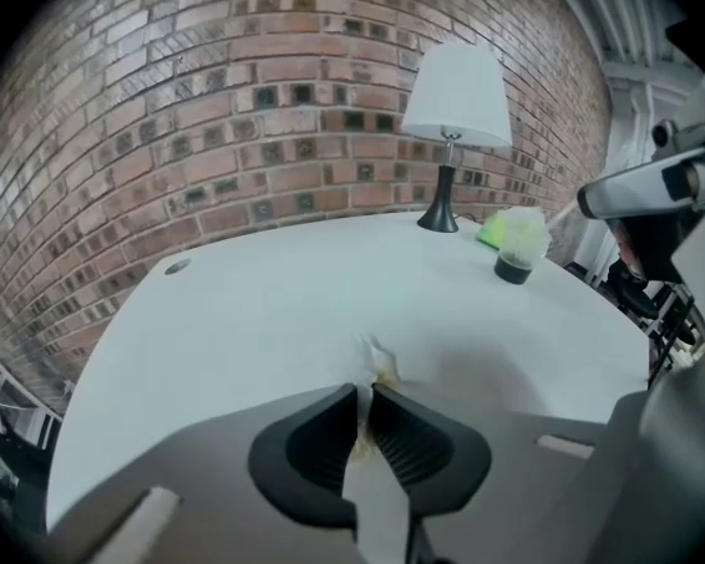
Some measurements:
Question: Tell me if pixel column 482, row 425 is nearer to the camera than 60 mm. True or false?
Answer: False

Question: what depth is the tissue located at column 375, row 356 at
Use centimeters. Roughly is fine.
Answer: 14 cm

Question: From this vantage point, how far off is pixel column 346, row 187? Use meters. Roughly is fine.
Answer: 0.43 m

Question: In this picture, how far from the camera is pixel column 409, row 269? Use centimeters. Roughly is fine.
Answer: 25 cm

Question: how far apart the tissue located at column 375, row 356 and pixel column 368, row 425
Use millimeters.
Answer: 56 mm

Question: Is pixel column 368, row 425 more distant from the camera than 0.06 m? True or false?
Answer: True

